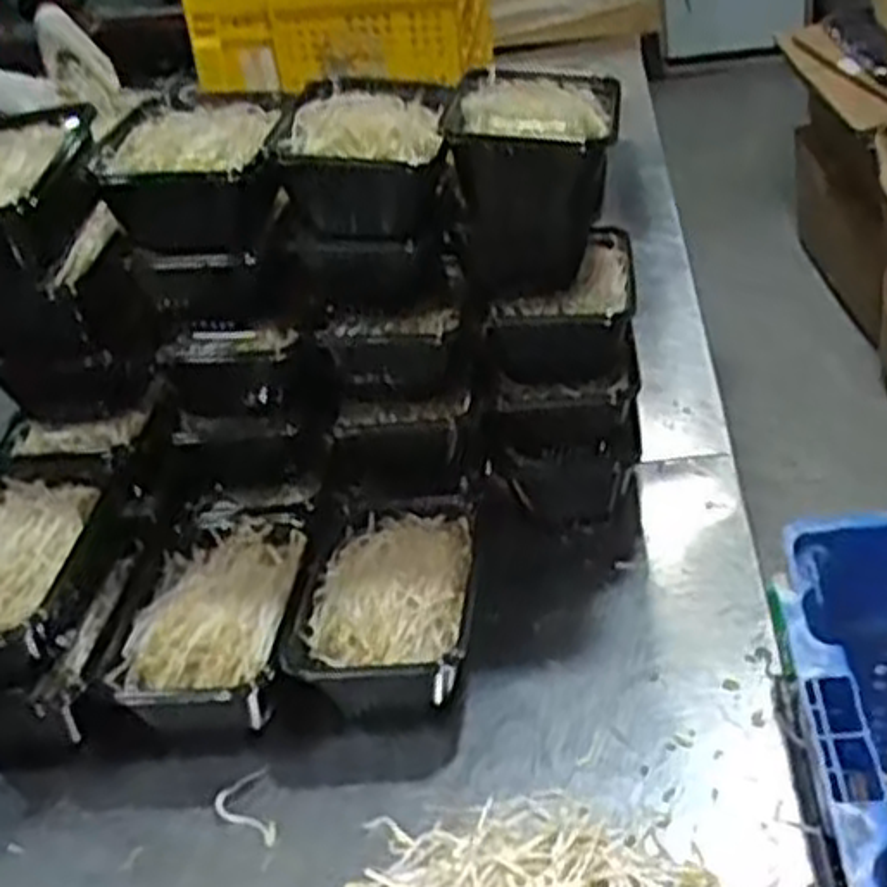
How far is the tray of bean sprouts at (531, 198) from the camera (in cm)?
85.4
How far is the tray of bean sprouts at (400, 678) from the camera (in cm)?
83.5
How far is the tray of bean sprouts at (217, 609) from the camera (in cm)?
84.1
